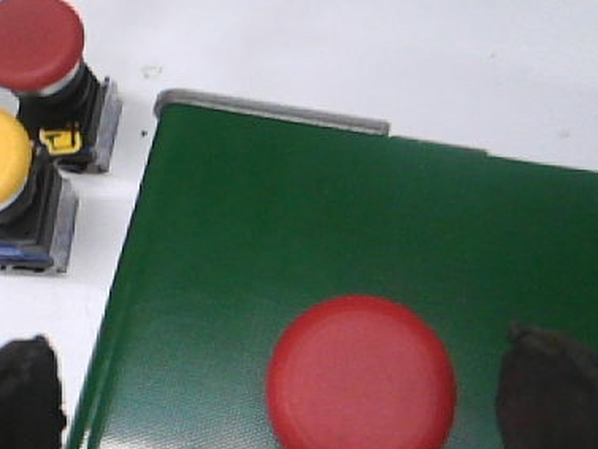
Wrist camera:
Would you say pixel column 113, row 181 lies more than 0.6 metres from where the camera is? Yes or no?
No.
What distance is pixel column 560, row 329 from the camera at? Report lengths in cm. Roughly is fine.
24
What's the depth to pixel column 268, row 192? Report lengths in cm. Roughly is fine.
25
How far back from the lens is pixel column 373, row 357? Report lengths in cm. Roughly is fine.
16
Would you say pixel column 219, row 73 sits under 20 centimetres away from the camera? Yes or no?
No.
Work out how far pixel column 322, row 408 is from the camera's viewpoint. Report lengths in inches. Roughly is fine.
6
